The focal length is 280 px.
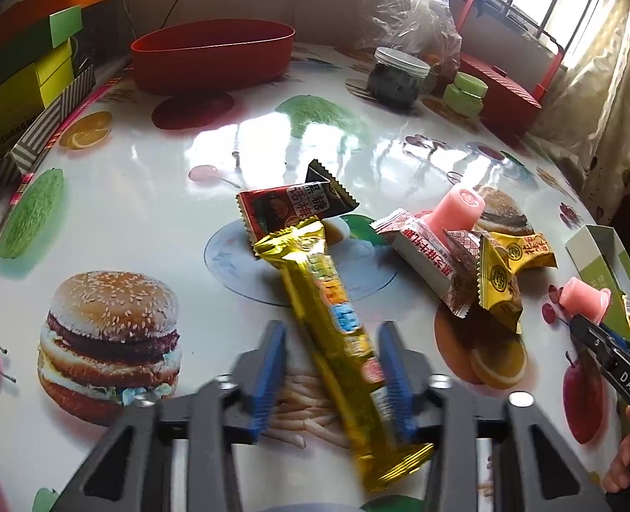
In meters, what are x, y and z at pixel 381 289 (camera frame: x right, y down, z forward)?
(0.037, 0.019, 0.152)

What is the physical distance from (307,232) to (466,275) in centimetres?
9.3

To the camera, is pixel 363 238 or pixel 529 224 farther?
pixel 529 224

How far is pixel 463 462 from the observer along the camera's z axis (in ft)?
0.140

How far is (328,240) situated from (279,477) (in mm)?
129

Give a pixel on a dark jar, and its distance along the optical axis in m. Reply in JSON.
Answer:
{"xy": [397, 78], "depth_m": 0.272}

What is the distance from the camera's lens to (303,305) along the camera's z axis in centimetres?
12.2

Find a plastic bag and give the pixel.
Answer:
[410, 12]

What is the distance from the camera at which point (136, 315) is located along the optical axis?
11.9cm

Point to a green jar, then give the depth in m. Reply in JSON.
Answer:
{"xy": [466, 92], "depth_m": 0.297}

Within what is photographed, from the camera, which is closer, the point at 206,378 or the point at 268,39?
the point at 206,378

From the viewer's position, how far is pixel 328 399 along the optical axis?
11.6cm

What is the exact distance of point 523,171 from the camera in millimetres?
286

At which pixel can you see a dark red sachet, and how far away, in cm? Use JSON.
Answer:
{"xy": [291, 204], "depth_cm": 15.0}

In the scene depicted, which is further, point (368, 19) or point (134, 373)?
point (368, 19)

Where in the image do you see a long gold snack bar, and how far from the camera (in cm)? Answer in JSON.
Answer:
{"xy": [331, 316], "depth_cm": 11.4}

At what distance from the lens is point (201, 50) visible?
0.651 ft

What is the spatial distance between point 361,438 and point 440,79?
47.7cm

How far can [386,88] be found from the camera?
285 millimetres

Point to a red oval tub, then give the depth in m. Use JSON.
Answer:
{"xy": [213, 55], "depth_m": 0.207}

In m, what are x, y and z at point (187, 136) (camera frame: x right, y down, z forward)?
(-0.107, -0.099, 0.199)

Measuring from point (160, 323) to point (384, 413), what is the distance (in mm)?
110

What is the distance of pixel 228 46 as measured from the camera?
206 mm
